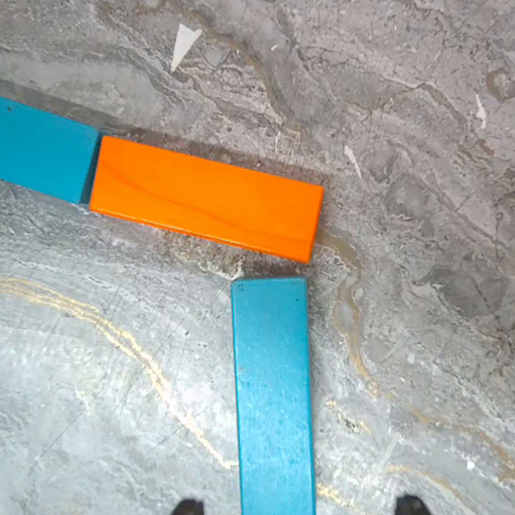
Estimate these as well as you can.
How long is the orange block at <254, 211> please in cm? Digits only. 9.1
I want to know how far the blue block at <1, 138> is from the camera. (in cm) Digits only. 21.1
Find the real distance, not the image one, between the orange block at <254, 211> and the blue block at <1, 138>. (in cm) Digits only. 11.0
